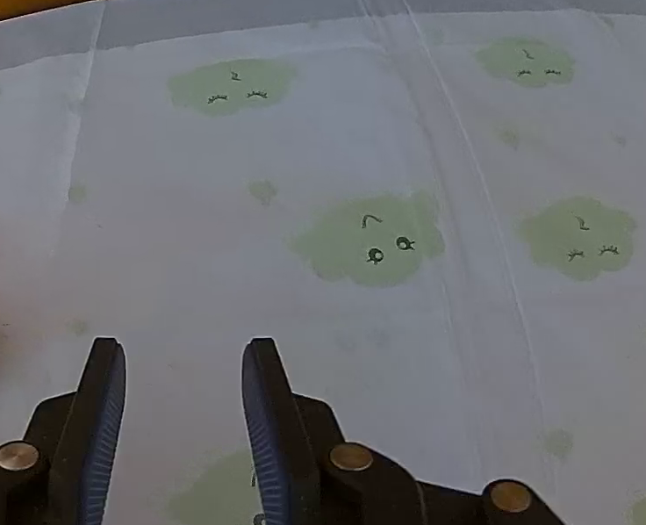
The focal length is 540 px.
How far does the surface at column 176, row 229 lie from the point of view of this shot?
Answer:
About 23.6 cm from the camera.
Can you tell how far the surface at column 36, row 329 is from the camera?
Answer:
20.8 cm or so.
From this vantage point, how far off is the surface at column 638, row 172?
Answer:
The surface at column 638, row 172 sits about 26.5 cm away.
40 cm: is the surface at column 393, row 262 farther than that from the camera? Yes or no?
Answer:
no
